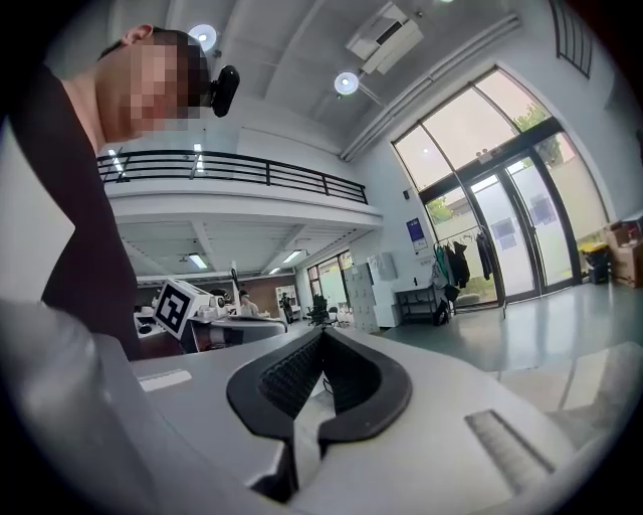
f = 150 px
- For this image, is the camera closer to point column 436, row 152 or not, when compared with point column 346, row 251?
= Yes.
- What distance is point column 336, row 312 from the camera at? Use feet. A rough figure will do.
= 15
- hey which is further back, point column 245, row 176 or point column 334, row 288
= point column 334, row 288
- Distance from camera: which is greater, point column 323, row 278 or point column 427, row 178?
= point column 323, row 278
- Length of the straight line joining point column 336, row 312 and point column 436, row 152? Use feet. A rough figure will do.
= 16
